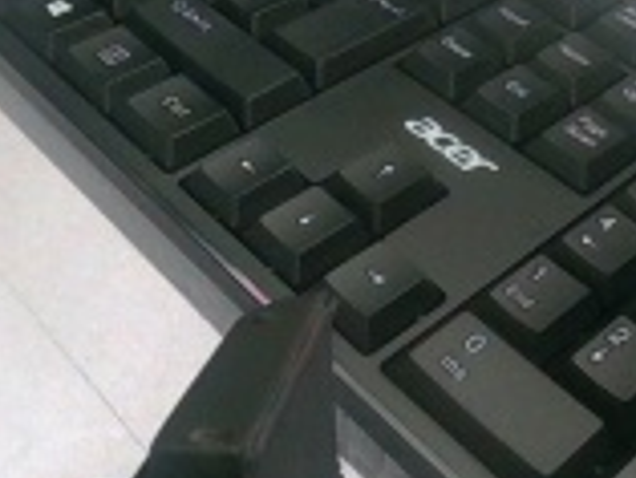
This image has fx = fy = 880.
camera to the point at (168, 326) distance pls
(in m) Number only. 0.176
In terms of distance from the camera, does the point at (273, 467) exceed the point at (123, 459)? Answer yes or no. No.
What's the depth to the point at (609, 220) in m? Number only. 0.162
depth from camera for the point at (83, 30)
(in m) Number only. 0.213
